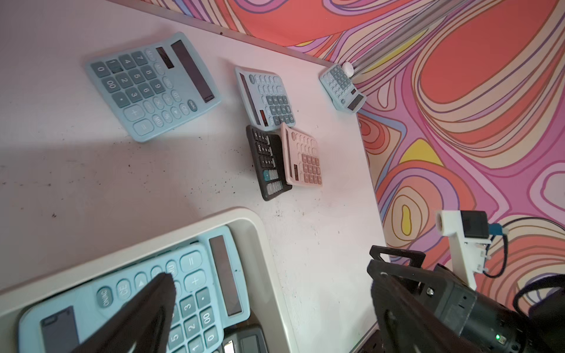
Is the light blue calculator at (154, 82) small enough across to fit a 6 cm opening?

No.

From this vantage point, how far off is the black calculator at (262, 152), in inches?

13.0 in or so.

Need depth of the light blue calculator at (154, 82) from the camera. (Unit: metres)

It's 0.298 m away.

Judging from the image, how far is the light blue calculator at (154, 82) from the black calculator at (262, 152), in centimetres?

I get 18.9 cm.

